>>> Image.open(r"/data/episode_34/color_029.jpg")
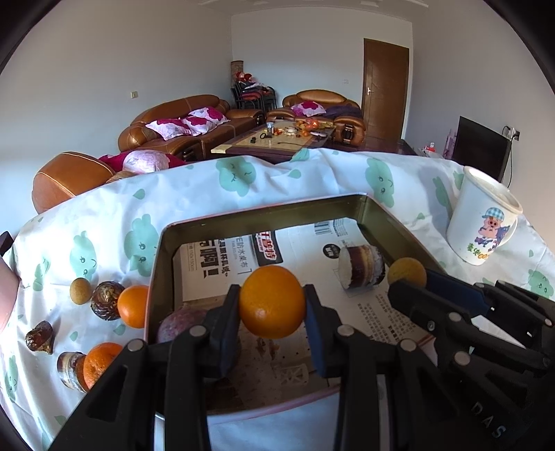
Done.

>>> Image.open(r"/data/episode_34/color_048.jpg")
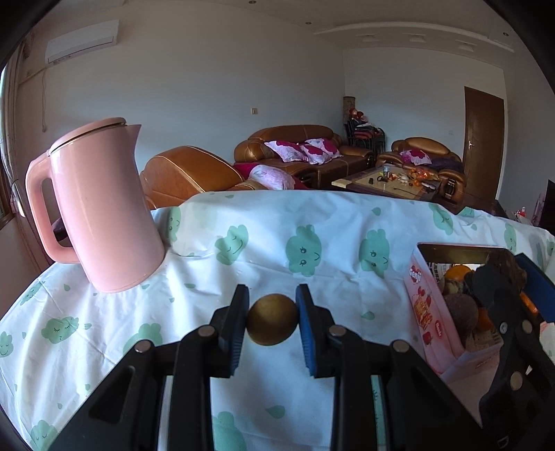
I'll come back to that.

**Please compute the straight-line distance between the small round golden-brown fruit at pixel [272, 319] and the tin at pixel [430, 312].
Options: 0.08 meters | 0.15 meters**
0.15 meters

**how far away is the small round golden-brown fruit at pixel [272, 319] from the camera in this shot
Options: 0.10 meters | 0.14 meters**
0.10 meters

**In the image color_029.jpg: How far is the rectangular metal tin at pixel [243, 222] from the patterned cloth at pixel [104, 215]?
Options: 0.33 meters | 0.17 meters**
0.17 meters

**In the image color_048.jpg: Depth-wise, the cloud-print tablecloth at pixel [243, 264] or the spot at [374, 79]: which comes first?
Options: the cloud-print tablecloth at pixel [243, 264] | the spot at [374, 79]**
the cloud-print tablecloth at pixel [243, 264]

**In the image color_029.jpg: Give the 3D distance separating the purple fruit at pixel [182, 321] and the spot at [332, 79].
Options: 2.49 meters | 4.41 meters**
4.41 meters

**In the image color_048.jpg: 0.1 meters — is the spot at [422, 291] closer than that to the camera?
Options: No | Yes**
No

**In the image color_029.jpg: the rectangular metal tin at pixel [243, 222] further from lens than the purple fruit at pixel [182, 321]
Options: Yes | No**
Yes

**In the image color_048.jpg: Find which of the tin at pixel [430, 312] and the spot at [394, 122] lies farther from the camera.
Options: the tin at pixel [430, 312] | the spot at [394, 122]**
the spot at [394, 122]

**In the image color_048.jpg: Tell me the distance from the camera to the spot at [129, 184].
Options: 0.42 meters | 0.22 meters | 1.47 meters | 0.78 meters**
0.22 meters

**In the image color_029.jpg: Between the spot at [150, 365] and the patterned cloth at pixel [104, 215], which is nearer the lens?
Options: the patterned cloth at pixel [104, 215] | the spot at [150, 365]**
the spot at [150, 365]

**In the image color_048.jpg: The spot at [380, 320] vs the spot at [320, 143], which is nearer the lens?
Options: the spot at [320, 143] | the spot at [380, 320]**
the spot at [380, 320]

